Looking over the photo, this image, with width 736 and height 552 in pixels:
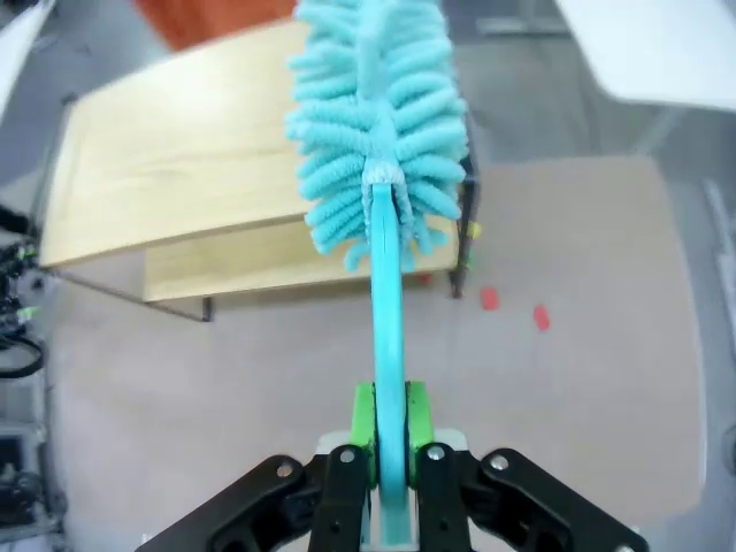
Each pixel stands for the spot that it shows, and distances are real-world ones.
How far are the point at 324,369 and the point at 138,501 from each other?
0.45 metres

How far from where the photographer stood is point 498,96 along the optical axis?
63.74 inches

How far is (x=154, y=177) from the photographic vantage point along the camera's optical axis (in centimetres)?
31.4

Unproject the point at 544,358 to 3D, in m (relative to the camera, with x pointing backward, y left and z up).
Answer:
(-0.552, -0.256, -0.106)

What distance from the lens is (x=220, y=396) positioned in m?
0.62

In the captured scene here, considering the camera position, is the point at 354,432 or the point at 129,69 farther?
the point at 129,69

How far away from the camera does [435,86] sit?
0.13 metres

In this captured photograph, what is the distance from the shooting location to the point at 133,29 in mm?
2140

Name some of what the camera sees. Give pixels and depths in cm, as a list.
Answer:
- top board [184, 160]: 31.1 cm
- duster [373, 127]: 13.1 cm

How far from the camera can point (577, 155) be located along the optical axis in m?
1.51

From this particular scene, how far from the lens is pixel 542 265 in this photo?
57.9 centimetres

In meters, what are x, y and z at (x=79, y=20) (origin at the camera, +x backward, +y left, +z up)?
(-2.375, 2.408, 2.226)

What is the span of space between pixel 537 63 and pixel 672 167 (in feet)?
2.52

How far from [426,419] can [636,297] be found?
22.88 inches

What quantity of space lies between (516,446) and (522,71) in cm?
169.5

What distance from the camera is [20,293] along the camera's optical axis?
1.656 ft

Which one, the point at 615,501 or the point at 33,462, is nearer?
the point at 615,501

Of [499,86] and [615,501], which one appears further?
[499,86]
